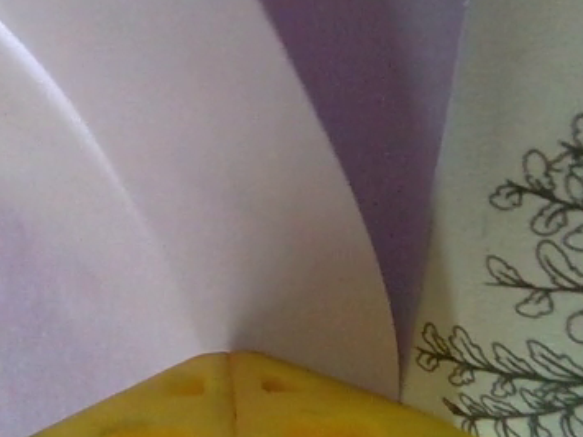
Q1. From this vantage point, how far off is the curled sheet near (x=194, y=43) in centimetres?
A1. approx. 7.7 centimetres

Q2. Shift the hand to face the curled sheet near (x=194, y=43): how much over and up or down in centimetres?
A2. 0.6 centimetres left, 5.0 centimetres up

